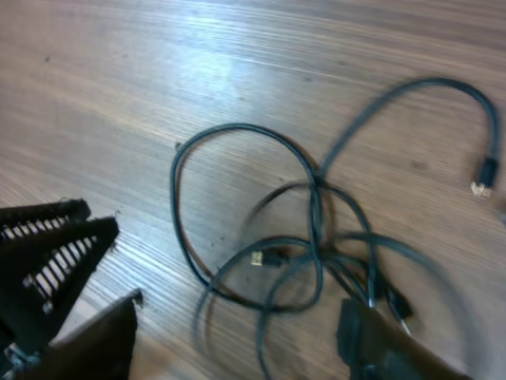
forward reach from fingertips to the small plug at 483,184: 6.5 inches.
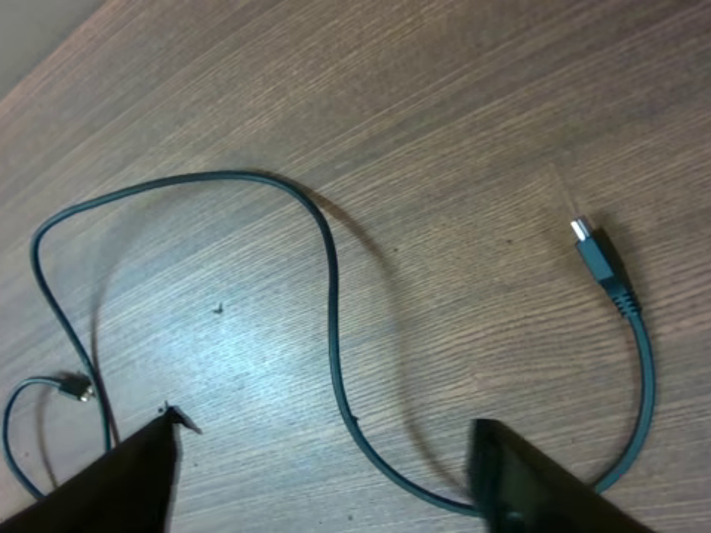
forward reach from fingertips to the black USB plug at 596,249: 5.2 inches.
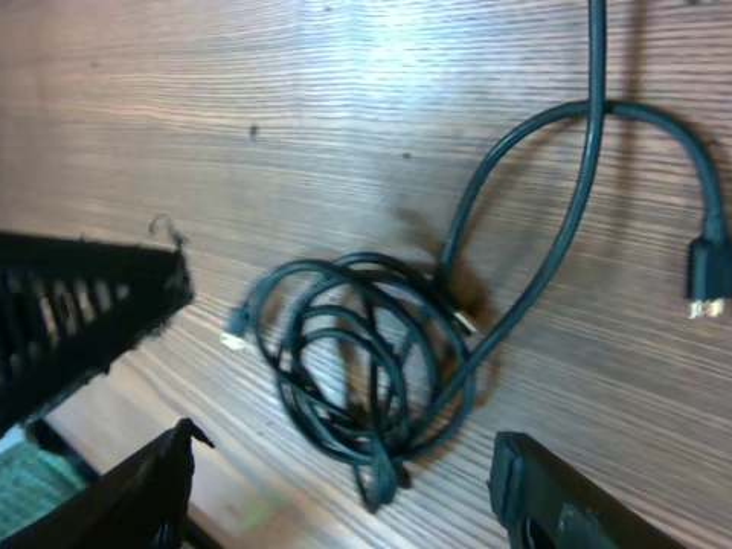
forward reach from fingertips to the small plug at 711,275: 3.1 inches.
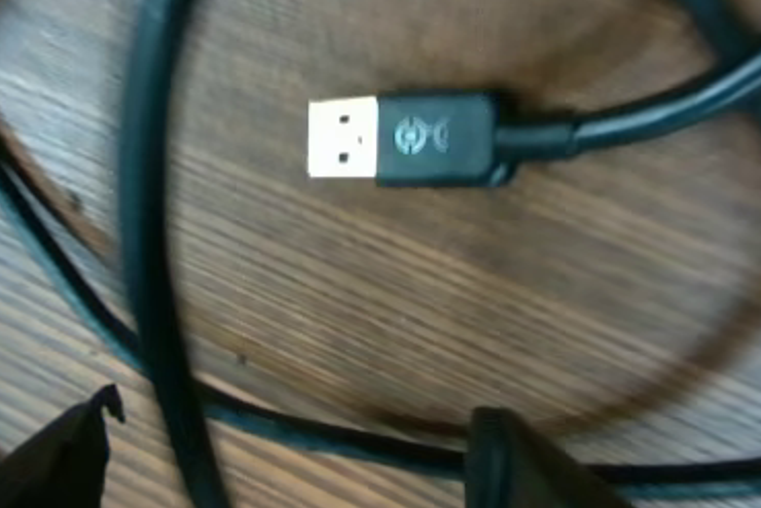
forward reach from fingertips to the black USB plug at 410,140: 0.9 inches.
